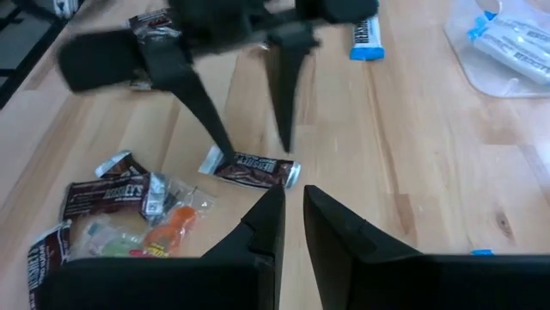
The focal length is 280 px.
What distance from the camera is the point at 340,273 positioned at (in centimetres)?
7.0

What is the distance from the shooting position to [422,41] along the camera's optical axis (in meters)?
0.299

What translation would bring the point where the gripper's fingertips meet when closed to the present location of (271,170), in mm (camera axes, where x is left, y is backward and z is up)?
(13, -109, 5)

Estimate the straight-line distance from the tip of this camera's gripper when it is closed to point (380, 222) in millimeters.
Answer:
114

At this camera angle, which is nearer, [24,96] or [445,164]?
[445,164]

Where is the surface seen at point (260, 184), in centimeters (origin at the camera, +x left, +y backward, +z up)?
(1.0, -21.7, -2.4)

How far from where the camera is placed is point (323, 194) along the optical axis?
0.319 feet

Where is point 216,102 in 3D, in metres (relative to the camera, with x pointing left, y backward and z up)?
(0.055, -0.269, 0.049)

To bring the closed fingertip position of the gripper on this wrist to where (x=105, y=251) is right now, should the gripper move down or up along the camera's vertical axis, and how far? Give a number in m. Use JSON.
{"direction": "down", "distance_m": 0.046}

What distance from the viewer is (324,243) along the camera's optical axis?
8.1 centimetres

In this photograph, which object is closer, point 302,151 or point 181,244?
point 181,244

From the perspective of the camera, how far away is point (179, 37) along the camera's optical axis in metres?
0.165

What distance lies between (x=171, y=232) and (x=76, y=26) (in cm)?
32.5

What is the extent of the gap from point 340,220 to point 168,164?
0.191 m

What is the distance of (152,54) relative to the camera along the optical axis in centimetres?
15.6

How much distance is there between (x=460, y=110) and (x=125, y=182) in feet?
0.933

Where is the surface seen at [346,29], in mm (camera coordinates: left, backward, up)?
(-83, -318, 141)

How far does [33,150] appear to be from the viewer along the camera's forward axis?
25.0 centimetres

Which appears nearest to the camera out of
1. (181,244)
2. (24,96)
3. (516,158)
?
(181,244)

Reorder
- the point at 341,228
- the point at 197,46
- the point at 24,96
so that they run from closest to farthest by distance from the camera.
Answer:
the point at 341,228 → the point at 197,46 → the point at 24,96

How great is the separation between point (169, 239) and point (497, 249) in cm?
21.9

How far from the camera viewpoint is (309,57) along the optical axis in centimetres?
29.6

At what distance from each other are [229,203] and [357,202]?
96 millimetres

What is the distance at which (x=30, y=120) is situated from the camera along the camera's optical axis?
0.884 feet

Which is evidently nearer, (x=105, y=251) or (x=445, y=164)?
(x=105, y=251)

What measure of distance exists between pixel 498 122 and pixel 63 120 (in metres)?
0.397

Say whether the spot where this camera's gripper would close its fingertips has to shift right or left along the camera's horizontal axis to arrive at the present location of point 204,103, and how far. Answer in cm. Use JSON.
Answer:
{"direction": "left", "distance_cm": 5.4}
